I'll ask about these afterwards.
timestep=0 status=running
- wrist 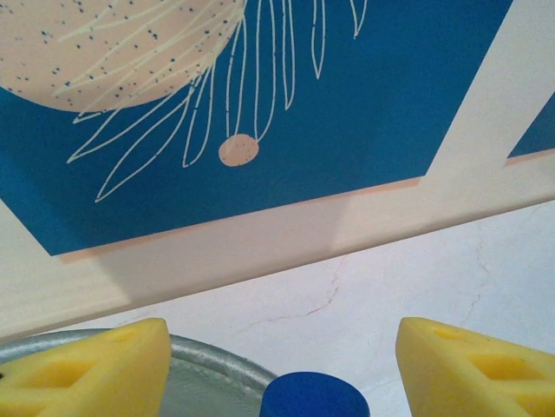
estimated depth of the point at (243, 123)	279mm
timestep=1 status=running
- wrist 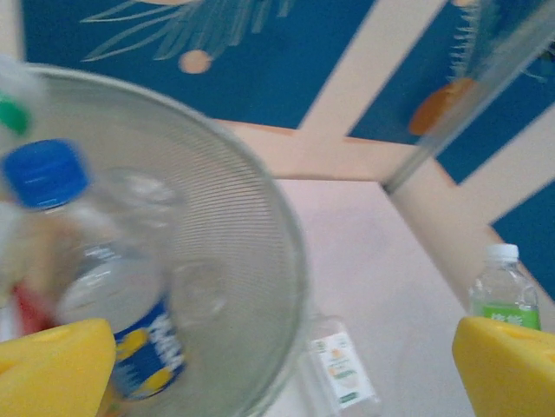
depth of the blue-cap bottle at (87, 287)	164mm
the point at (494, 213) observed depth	744mm
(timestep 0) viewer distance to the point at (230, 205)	348mm
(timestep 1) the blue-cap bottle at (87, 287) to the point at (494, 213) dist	813mm
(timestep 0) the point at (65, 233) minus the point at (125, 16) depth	111mm
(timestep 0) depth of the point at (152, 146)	268mm
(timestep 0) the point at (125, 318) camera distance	416mm
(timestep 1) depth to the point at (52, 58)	386mm
